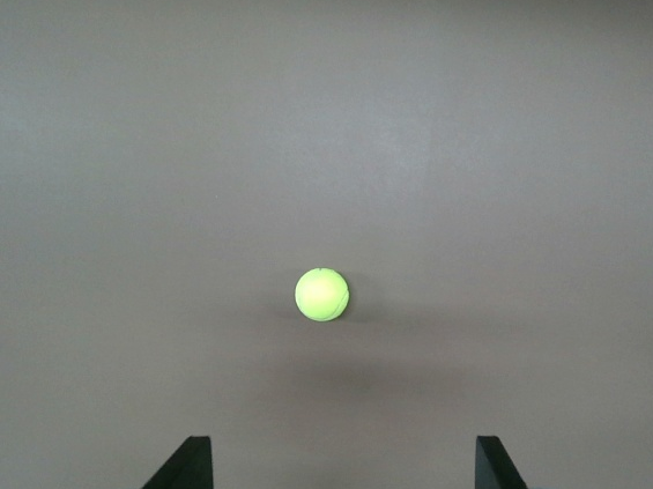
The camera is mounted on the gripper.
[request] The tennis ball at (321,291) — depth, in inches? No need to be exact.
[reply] ~21 inches
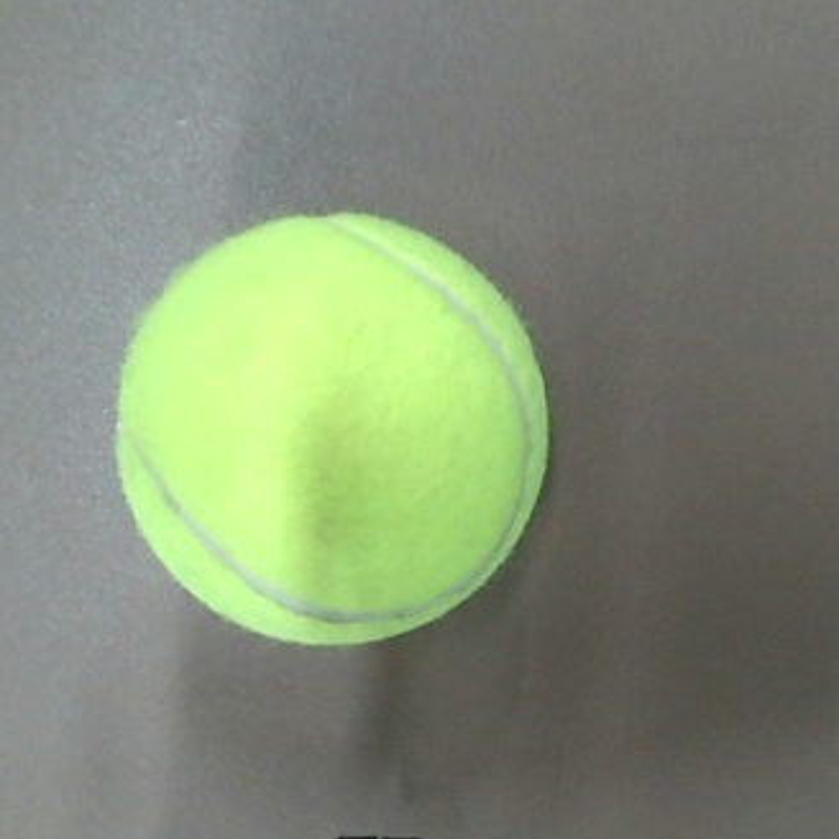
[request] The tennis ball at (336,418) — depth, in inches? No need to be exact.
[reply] ~5 inches
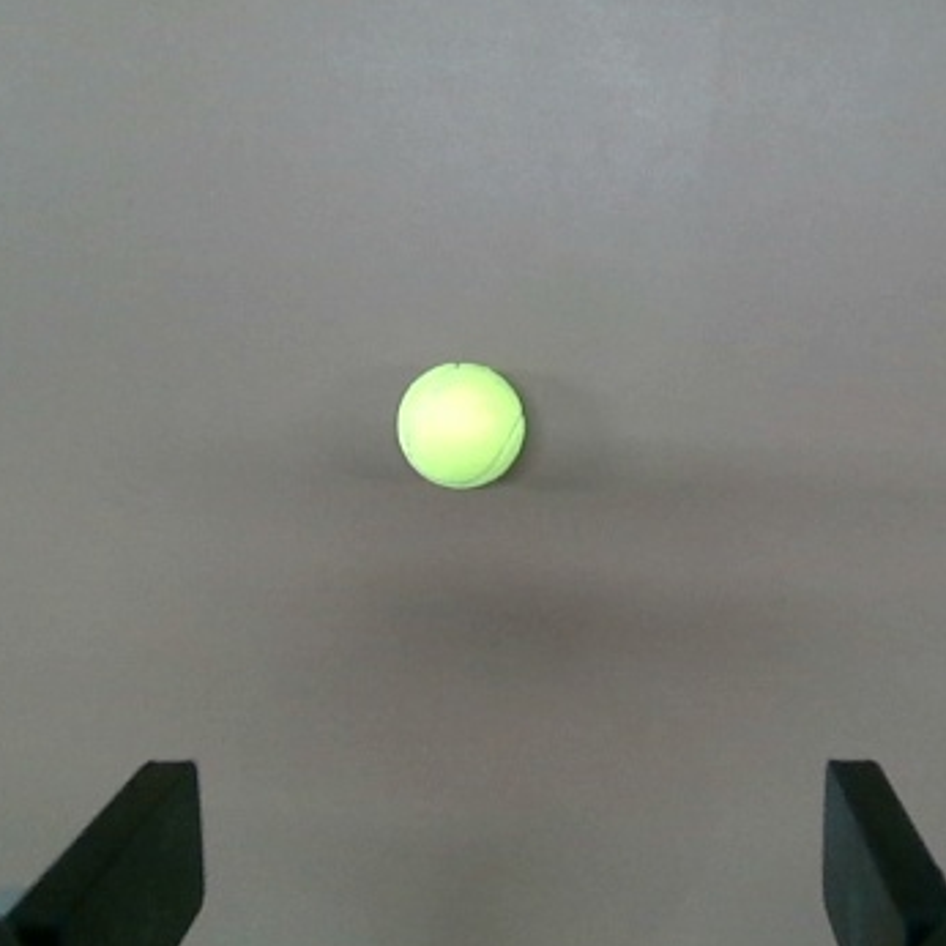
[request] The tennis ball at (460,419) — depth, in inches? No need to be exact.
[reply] ~21 inches
